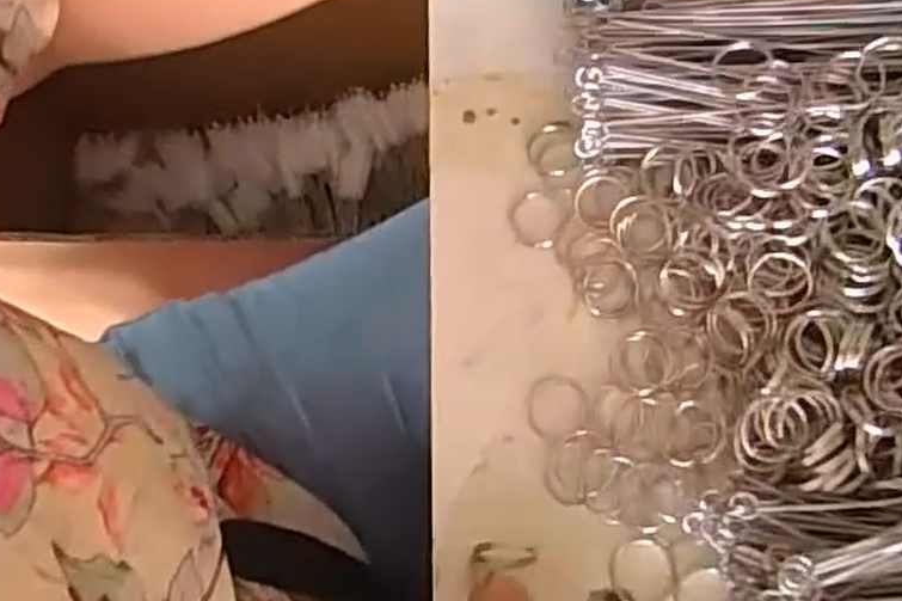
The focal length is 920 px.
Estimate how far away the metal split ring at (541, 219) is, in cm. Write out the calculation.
Opposite edges: (537, 190), (537, 249)
True size ≈ 2.5 cm
Apparent size = 249 − 190 = 59 px
Distance from the camera = focal length × true size / apparent size = 920 × 2.5 / 59 = 39.0 cm
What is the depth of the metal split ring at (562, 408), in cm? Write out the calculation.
Opposite edges: (558, 376), (558, 440)
True size ≈ 2.6 cm
Apparent size = 440 − 376 = 64 px
Distance from the camera = focal length × true size / apparent size = 920 × 2.6 / 64 = 37.4 cm
